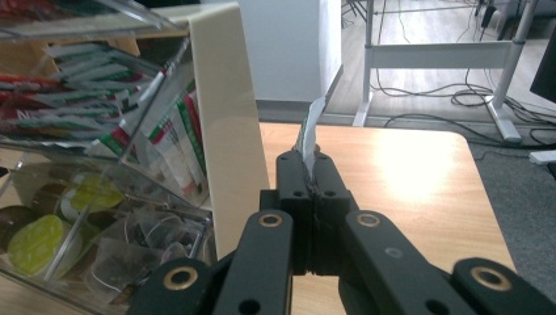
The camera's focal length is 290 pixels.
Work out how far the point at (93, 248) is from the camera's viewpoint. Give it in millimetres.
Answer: 258 mm
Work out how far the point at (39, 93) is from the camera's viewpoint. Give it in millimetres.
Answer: 213 mm
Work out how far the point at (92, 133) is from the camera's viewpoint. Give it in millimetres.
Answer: 187 mm
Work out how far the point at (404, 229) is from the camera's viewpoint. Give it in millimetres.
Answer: 328 mm
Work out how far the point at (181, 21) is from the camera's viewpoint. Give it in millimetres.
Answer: 166 mm
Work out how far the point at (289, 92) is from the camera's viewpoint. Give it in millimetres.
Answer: 2001 mm
